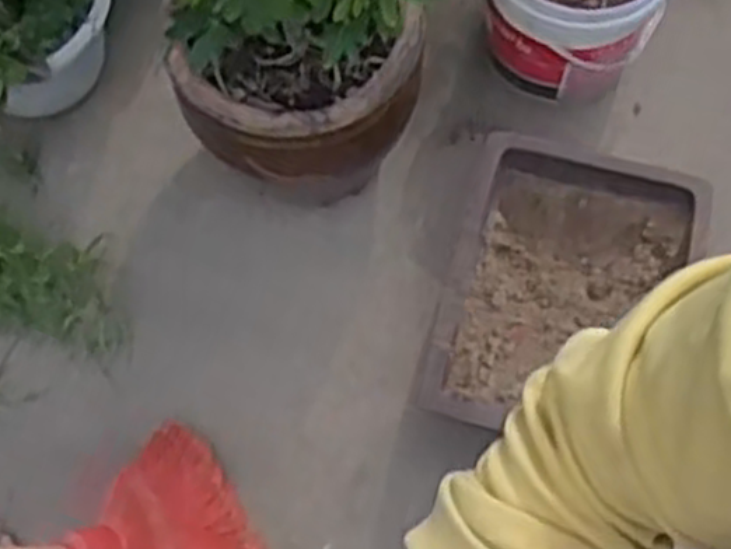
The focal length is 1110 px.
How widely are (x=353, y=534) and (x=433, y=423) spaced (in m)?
0.183

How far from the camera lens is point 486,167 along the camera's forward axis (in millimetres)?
1518

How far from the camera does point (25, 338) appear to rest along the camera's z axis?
1548 mm

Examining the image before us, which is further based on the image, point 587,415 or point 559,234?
point 559,234

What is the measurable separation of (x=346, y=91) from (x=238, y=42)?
0.456ft

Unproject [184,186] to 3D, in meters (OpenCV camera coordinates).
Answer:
(-0.264, -0.129, 1.659)

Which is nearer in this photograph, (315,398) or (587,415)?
(587,415)

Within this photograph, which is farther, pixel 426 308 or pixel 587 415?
pixel 426 308

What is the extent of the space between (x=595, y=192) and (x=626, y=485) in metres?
1.159

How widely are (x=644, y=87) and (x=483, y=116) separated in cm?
28.1

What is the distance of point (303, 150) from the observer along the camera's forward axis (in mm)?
1366

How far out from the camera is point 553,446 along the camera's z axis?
404mm

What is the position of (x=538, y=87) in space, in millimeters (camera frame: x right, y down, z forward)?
(265, -284, 1668)

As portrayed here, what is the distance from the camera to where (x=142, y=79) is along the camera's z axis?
159.7 cm

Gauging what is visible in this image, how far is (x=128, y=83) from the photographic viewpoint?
160.8 centimetres

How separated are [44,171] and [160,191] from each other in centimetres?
17.8

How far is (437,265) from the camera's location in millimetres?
1571

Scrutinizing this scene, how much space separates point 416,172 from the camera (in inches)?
64.25

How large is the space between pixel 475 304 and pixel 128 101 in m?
0.590

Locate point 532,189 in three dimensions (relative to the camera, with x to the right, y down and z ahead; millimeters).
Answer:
(233, -117, 1515)

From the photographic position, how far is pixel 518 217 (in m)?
1.531
